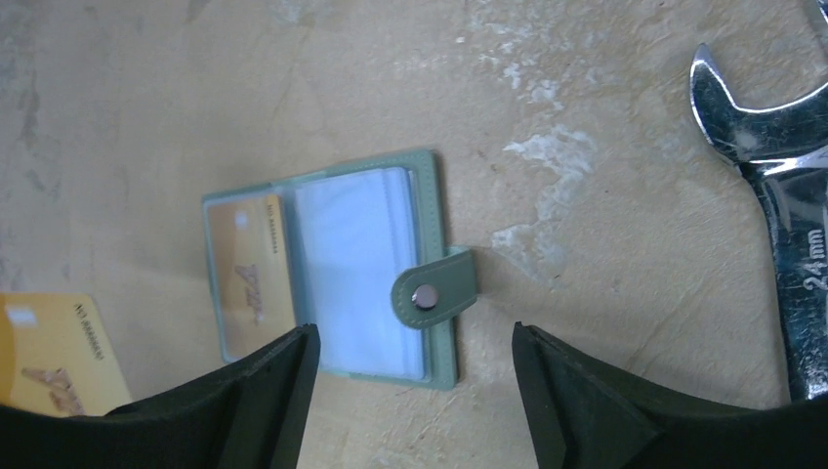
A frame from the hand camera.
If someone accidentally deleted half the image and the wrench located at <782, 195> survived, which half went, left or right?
left

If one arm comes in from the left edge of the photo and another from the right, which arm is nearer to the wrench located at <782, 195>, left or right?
right

